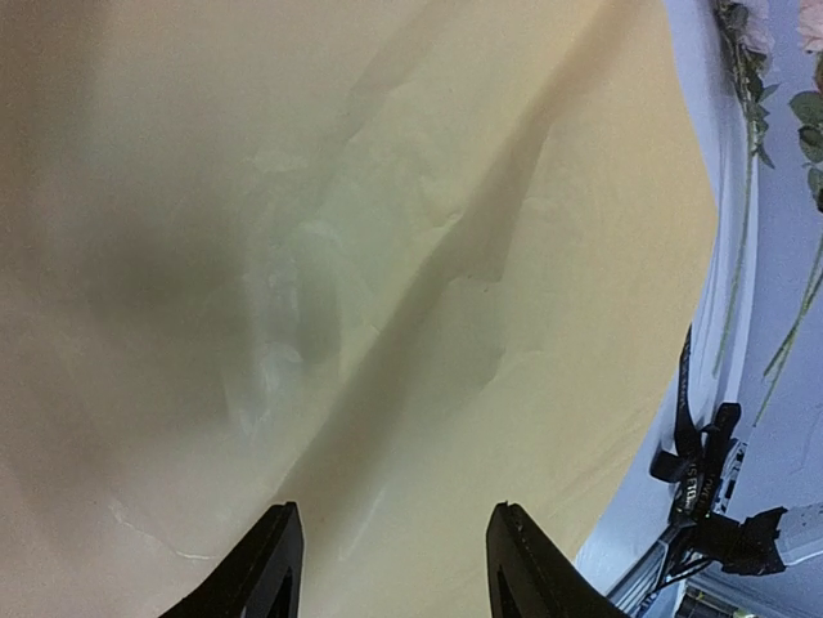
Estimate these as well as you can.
gap between jaw tips and the yellow paper at x=386, y=258? Roughly is fine. Use a full sentence. Right now, the yellow paper at x=386, y=258 is 8 centimeters from the gripper tips.
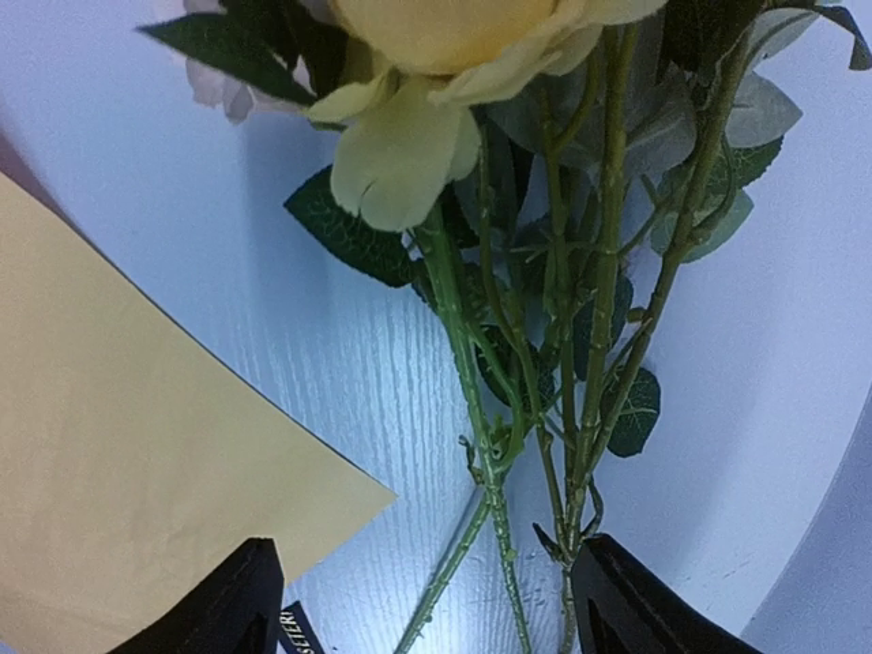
gap between jaw tips and the ribbon at x=293, y=631? Roughly is fine. Use a full sentence. Right now, the ribbon at x=293, y=631 is 19 centimeters from the gripper tips.
